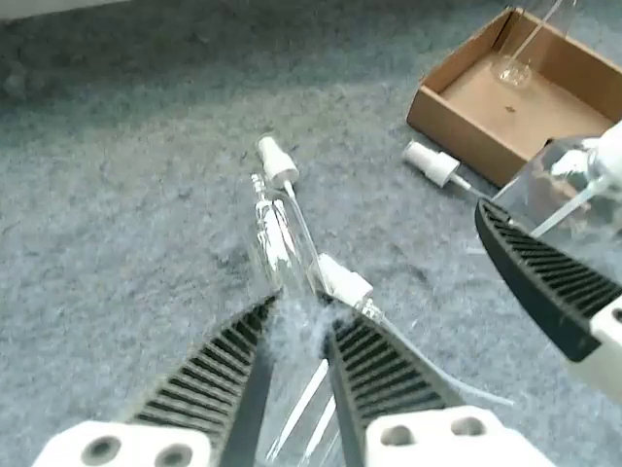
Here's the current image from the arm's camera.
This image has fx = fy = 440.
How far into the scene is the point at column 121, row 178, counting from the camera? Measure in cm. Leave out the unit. 32.4
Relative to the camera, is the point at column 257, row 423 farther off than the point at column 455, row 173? nope
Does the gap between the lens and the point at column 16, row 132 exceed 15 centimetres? yep
